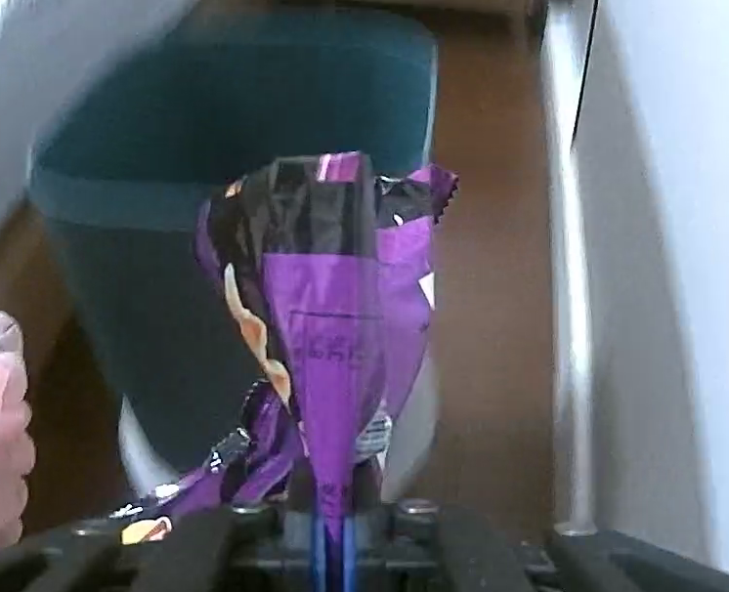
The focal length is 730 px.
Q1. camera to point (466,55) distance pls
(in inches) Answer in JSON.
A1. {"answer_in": 57.6}

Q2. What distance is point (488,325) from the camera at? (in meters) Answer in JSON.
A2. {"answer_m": 0.934}

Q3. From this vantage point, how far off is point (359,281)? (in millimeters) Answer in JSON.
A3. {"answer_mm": 101}

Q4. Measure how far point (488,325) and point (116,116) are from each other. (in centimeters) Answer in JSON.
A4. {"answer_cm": 58.6}

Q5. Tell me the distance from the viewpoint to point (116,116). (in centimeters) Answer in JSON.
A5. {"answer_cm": 48.1}

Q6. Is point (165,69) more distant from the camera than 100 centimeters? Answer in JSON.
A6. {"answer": false}

